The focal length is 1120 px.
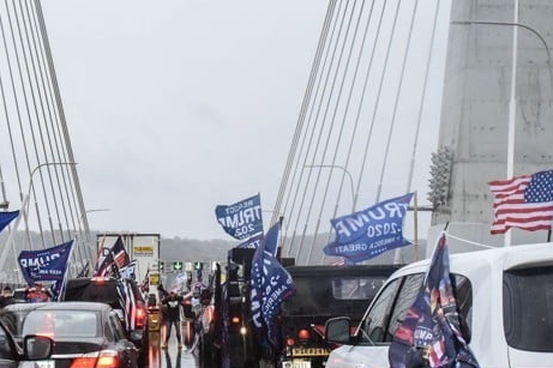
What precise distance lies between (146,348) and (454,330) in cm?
1865

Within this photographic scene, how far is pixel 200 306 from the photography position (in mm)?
41657

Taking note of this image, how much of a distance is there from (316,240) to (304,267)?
1192 inches

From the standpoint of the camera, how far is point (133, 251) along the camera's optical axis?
62.2m

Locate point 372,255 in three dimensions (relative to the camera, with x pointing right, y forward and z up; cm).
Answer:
(223, 2672, -169)

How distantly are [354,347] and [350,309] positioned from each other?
6312 mm

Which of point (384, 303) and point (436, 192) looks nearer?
point (384, 303)

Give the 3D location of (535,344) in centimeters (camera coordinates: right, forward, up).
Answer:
(112, 500, -70)

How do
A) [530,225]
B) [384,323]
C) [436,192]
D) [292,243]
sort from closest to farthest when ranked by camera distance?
[384,323], [530,225], [436,192], [292,243]

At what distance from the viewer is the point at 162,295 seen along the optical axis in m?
52.7

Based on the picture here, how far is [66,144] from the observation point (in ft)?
167

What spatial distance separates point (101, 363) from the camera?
11833 mm

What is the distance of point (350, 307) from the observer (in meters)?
14.2

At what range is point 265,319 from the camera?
15.1 m

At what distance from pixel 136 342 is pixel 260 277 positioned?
4.77 meters

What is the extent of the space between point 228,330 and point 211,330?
187 inches

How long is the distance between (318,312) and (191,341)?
26312 mm

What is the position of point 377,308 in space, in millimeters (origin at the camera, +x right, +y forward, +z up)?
(693, 7902, -866)

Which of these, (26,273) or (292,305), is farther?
(26,273)

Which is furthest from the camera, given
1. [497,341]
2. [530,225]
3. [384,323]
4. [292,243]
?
[292,243]

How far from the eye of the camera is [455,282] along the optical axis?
5.79 m

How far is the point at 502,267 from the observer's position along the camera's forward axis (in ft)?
17.6

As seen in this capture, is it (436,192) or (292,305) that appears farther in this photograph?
(436,192)
